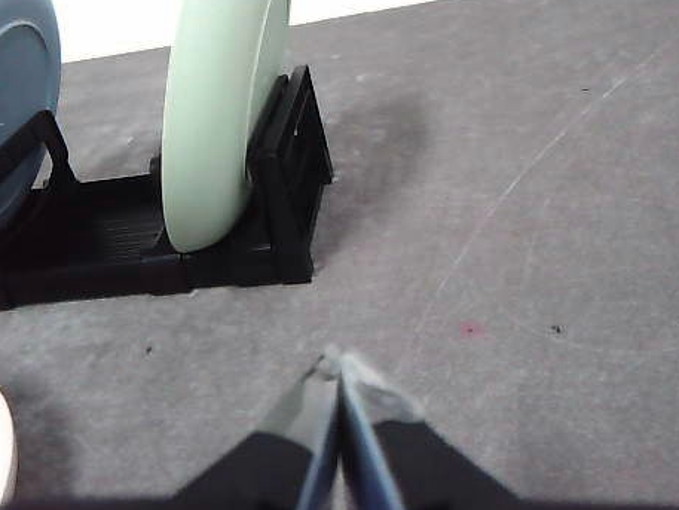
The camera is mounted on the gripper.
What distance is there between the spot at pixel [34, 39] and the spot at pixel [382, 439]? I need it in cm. 38.2
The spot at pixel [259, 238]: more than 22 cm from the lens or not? yes
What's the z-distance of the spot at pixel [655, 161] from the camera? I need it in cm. 38.3
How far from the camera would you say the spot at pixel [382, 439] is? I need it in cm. 9.5
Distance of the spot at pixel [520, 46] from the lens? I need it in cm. 56.3
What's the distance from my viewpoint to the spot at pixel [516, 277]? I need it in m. 0.326
